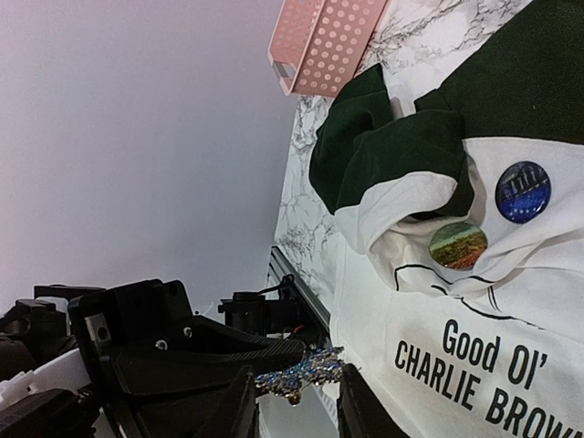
What horizontal direction, left or right, takes the pink basket located at <321, 36> to the blue round badge located at <524, 186> in this picture? Answer: right
After a forward step of 7.7 centimeters, would the gripper's fingertips sit short of the smaller badge located at <457, 245>? Reply YES or NO. Answer: YES
In the picture, is the smaller badge located at <457, 245> further left or further right than the pink basket located at <321, 36>? Answer: right
Down or up: in the picture, where is the blue round badge located at <524, 186> compared with the pink basket located at <321, 36>? Answer: down
Imagine the robot picked up the blue round badge located at <524, 186> and placed it at the pink basket located at <321, 36>. Would it have moved the object closer to the camera or farther from the camera? Answer: farther
